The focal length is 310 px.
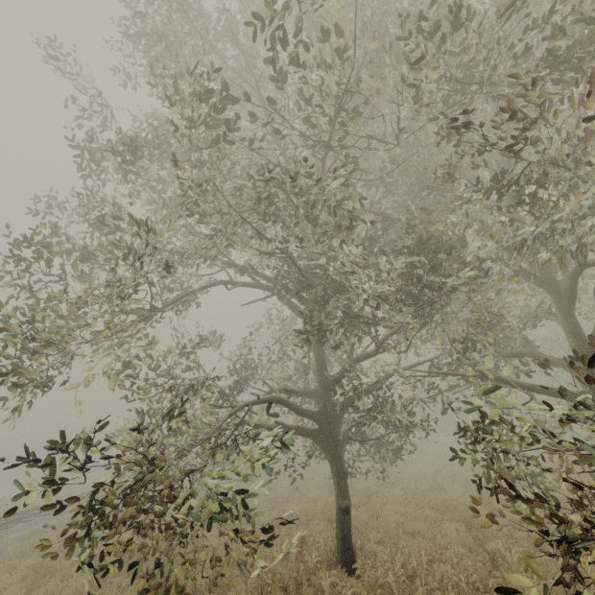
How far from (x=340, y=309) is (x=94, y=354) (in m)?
5.06

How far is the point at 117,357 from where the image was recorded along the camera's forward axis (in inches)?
236

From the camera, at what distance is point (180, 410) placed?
5028 millimetres

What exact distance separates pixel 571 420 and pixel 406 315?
3336 millimetres

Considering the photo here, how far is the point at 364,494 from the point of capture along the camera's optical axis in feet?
42.0

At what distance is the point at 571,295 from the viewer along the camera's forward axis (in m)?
6.19

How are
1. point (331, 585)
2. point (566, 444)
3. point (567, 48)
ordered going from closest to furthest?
1. point (566, 444)
2. point (567, 48)
3. point (331, 585)

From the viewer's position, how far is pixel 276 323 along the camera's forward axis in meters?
13.2

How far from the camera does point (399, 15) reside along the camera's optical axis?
4.41 metres

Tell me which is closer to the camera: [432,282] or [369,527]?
[432,282]

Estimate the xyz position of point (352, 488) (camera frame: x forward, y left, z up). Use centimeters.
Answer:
(1585, -286, -989)

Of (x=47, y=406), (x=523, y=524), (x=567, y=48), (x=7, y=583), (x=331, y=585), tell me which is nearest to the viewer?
(x=567, y=48)

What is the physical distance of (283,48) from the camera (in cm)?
427

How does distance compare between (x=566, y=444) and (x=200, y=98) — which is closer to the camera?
(x=566, y=444)

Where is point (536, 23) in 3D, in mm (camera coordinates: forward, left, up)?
(3912, -3083, 3523)

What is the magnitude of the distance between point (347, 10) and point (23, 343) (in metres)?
11.4

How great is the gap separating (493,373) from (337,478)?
5547 millimetres

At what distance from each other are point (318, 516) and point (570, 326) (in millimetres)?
9896

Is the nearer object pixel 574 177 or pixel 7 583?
pixel 574 177

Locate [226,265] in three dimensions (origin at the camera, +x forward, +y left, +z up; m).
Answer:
(9.12, 2.09, 0.95)
